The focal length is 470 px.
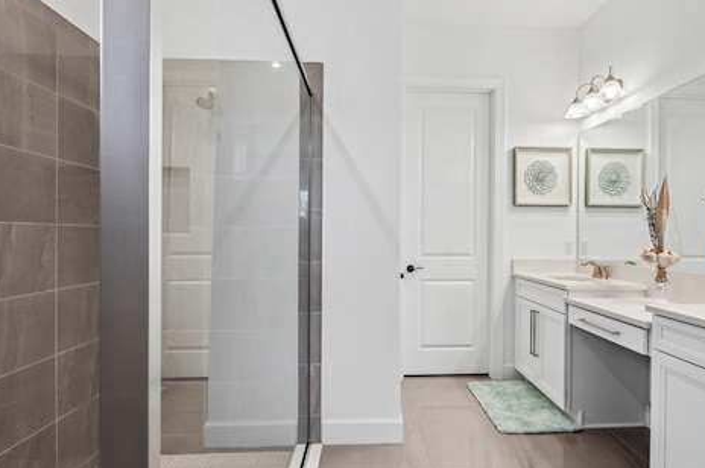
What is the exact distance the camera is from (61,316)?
1.86 meters

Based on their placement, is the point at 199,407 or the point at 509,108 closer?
the point at 199,407

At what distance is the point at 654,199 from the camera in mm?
2624

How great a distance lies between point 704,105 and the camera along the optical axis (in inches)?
88.1

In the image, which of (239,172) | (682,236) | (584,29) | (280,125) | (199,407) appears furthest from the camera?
(584,29)

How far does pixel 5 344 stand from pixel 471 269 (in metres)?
2.91

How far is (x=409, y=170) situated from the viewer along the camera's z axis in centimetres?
366

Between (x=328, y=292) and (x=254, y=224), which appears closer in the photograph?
(x=254, y=224)

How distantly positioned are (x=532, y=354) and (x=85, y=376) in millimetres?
2585

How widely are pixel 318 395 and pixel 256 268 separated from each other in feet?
4.54

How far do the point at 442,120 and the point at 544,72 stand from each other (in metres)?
0.87

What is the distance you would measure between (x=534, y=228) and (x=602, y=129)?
0.85 meters

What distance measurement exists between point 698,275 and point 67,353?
2.85 meters

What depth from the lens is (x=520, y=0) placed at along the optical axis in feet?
10.5

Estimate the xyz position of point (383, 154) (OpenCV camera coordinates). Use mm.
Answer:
(171, -426, 2523)

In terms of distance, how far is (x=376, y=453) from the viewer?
2369mm

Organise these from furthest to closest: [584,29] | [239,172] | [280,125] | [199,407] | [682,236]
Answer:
[584,29] → [682,236] → [280,125] → [239,172] → [199,407]

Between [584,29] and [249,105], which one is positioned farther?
[584,29]

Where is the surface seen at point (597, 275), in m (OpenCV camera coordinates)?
(1.71, 0.29, 3.19)

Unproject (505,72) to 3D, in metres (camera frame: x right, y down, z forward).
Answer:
(1.18, -1.25, 3.59)

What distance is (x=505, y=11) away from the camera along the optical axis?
3363 millimetres

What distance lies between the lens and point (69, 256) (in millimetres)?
1893

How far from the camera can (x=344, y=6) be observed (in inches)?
99.3
